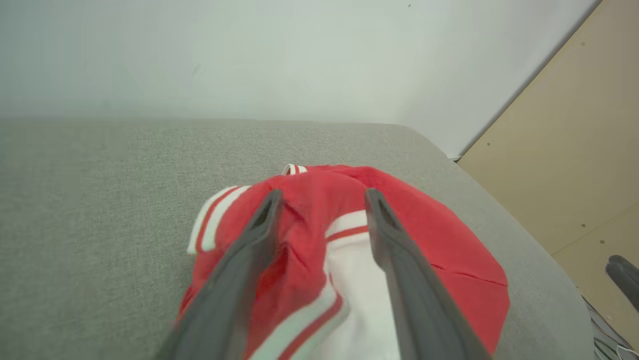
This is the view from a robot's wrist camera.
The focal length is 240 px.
What's the distance from my viewpoint to pixel (84, 207), in metres? Roughly is fine. Format: JSON
Answer:
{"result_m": 0.16}
Estimate depth: pixel (160, 115). Give it in metres. Roughly is fine. Format: JSON
Answer:
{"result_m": 0.42}
Find out if pixel (426, 85) is farther than 0.53 m from the camera
Format: JSON
Answer:
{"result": true}
